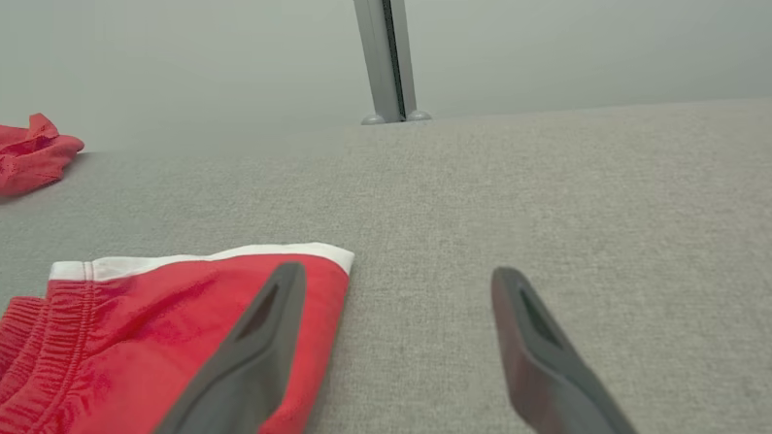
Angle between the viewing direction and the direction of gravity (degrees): 54
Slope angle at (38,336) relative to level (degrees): 13
